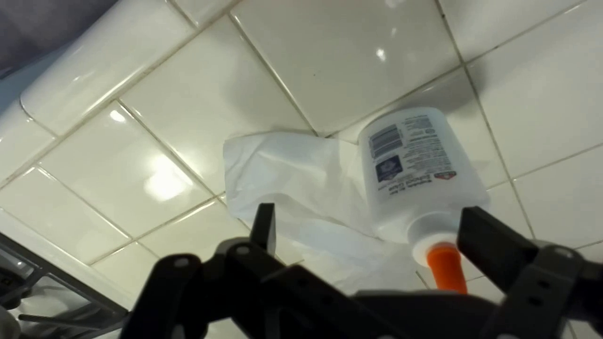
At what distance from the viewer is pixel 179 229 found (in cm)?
34.9

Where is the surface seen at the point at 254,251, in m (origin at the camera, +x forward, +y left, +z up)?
(0.116, 0.017, -0.027)

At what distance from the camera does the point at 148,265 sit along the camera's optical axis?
1.269ft

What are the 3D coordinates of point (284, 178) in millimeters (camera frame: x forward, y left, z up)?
(299, 17, -6)

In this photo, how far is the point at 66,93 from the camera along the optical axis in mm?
265

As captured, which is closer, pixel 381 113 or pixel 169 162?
pixel 381 113

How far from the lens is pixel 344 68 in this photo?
0.24 m

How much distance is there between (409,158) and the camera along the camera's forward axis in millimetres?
212

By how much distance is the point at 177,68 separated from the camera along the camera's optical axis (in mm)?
249

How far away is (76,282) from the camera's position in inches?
16.38

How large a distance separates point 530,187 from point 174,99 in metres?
0.30

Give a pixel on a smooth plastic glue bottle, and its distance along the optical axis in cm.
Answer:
[422,181], 19.6 cm

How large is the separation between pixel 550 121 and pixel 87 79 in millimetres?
344

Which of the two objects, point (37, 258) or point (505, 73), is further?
point (37, 258)

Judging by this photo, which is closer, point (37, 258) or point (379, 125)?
point (379, 125)

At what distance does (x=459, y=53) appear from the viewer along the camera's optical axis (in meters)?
0.23

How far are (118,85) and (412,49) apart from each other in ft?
0.70

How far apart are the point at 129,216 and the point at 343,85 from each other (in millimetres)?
246
